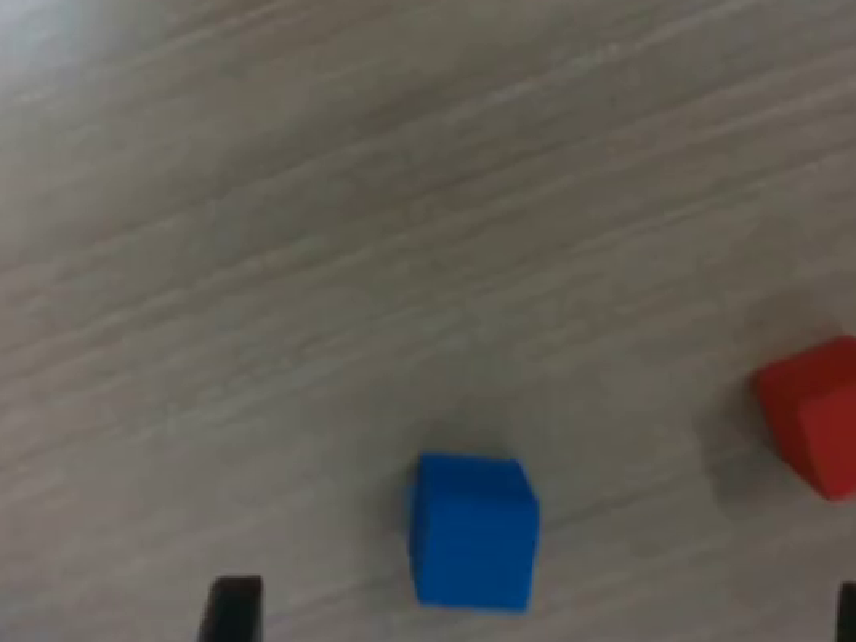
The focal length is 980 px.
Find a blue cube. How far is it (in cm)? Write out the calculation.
Position in the image: (476, 506)
Opposite edges: (467, 608), (481, 458)
Size in pixels = sqrt((481 - 467)**2 + (608 - 458)**2) = 151 px
True size ~ 3.5 cm
Distance from the camera = focal length * true size / size in pixels = 980 * 3.5 / 151 = 22.7 cm
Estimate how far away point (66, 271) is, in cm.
23.4
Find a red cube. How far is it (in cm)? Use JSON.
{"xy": [808, 393], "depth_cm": 22.0}
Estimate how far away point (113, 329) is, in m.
0.237
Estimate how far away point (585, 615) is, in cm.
25.1
